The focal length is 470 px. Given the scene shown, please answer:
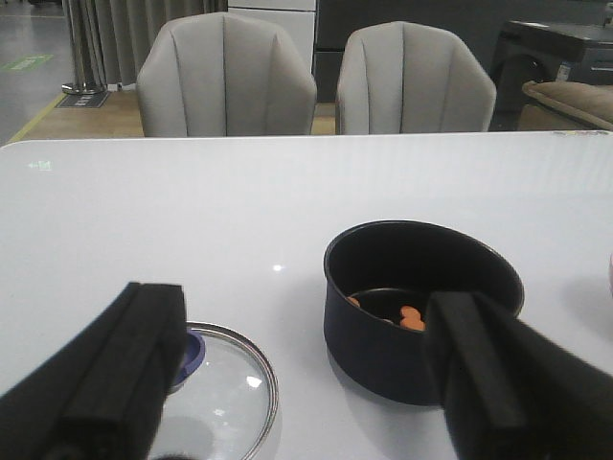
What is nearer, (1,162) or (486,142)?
(1,162)

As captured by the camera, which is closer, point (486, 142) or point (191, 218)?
point (191, 218)

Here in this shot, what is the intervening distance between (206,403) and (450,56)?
126.6cm

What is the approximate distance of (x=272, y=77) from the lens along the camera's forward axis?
1.306 metres

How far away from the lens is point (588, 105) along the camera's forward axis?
1593mm

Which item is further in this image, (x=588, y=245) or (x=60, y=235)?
(x=588, y=245)

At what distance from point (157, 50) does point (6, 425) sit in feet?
4.189

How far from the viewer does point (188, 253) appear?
0.568 metres

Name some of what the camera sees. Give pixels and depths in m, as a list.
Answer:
- lid (225, 383): 0.401 m

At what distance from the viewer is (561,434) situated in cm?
7.0

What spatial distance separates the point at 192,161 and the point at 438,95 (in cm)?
86.8

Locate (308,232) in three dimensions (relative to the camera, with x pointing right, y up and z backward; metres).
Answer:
(0.002, -0.032, -0.627)

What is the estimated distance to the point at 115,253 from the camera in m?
0.563

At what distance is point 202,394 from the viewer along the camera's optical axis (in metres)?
0.392

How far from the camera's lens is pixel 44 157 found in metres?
0.785

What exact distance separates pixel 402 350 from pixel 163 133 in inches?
41.17

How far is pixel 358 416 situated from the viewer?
0.380 m

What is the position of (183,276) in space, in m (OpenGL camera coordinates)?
(-0.139, -0.076, -0.528)
